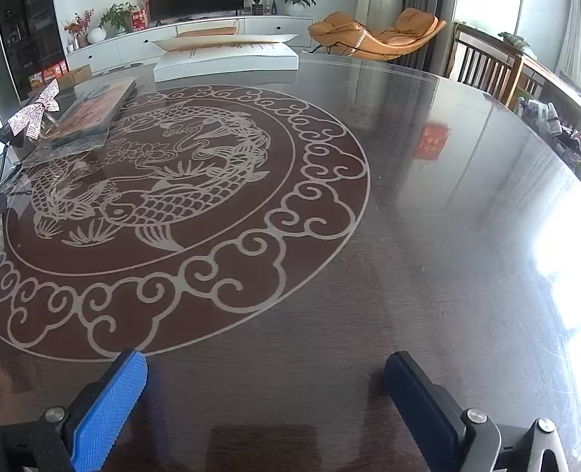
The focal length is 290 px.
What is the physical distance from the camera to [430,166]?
227mm

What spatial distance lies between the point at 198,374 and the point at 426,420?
0.292 feet

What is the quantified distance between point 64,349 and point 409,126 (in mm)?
342

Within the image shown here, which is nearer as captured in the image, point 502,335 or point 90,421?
point 90,421

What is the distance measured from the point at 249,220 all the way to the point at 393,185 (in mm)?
108

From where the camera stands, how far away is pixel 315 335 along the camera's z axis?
0.121 metres

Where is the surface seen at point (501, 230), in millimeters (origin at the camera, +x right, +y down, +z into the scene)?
(164, -10, 183)

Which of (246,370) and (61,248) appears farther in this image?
(61,248)

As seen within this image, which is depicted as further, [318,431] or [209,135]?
[209,135]

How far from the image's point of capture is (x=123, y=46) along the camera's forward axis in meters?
1.986

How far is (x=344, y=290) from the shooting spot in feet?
0.454

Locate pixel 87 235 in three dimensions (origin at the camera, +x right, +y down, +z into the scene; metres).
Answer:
(-0.127, -0.004, 0.151)

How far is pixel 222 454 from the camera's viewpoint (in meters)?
0.084

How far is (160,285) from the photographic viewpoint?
0.132 m

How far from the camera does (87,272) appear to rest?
0.133 meters

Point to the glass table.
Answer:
[423,228]

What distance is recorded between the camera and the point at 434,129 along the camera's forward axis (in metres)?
0.285

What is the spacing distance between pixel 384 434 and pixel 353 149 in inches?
7.94
